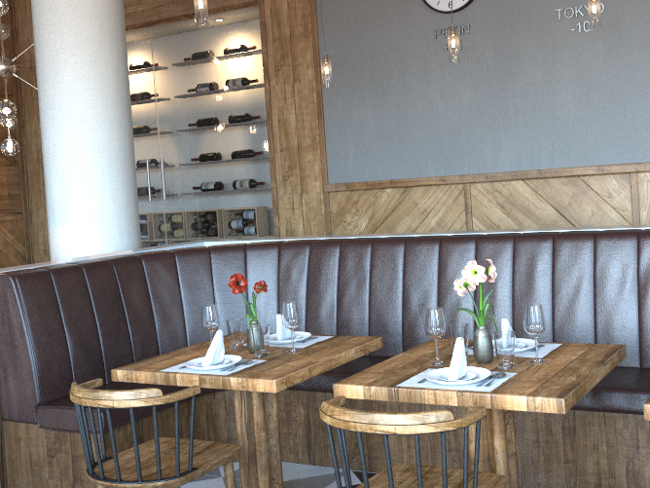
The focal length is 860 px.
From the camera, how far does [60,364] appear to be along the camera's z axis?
4467 mm

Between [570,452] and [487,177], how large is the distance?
126 inches

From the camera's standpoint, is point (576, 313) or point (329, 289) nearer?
point (576, 313)

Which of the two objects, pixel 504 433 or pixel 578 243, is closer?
pixel 504 433

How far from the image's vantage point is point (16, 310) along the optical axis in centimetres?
437

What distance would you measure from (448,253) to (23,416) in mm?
2311

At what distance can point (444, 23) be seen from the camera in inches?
271

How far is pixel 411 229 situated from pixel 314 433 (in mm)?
2938

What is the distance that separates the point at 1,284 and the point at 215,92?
4210 mm

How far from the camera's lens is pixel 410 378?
3.13 m

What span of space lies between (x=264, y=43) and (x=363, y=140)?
1.36m

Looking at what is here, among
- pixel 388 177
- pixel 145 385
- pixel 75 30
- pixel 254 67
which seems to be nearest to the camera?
pixel 145 385

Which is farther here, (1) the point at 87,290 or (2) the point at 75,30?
(2) the point at 75,30

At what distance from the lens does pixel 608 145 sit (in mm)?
6294

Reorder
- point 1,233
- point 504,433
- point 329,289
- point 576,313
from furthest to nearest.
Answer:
point 1,233 > point 329,289 > point 576,313 > point 504,433

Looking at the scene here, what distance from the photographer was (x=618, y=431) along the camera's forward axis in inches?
148

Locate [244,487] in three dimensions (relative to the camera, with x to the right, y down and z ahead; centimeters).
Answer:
(-35, 106, 386)

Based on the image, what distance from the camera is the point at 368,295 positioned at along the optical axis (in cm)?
491

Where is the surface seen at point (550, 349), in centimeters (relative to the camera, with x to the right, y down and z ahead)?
(90, 42, 343)

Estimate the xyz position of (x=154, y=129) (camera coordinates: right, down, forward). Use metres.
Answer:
(-1.71, -1.15, 8.69)

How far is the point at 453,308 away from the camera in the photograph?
15.1 feet

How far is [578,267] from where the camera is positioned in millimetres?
4270

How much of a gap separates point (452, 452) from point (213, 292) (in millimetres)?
1802
